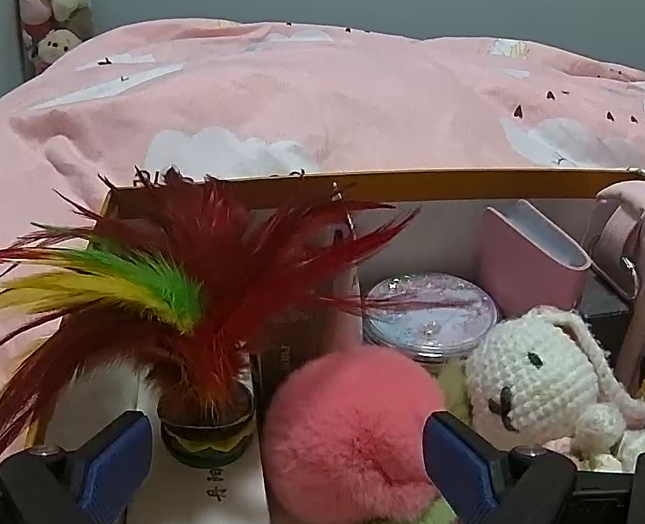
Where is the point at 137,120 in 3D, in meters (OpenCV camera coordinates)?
(-0.152, -0.119, 0.464)

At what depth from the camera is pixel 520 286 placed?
276mm

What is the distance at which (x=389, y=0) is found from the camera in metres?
1.85

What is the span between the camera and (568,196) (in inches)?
12.52

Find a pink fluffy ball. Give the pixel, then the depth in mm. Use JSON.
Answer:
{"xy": [352, 437], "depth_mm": 204}

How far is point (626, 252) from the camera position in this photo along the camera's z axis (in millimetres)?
265

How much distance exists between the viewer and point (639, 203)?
0.854 ft

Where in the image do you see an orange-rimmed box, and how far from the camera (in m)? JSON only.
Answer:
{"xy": [486, 185], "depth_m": 0.308}

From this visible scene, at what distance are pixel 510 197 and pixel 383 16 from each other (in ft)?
5.76

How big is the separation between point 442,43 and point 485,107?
53.4 cm

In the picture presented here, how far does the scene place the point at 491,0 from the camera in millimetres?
1808

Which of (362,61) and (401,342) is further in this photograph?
(362,61)

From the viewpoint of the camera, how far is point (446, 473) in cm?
12.0

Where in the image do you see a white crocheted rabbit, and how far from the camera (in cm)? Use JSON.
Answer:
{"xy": [534, 374], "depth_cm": 20.6}

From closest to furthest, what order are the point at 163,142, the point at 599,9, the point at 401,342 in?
the point at 401,342, the point at 163,142, the point at 599,9

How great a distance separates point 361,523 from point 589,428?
3.46 inches

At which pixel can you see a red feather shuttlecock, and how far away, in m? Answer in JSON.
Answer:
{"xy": [202, 311], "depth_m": 0.197}

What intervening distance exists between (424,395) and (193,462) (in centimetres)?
9.3

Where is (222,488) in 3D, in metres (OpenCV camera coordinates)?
(-0.037, 0.085, 0.209)

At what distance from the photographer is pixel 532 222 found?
11.00 inches

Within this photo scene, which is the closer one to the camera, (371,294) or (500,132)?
(371,294)
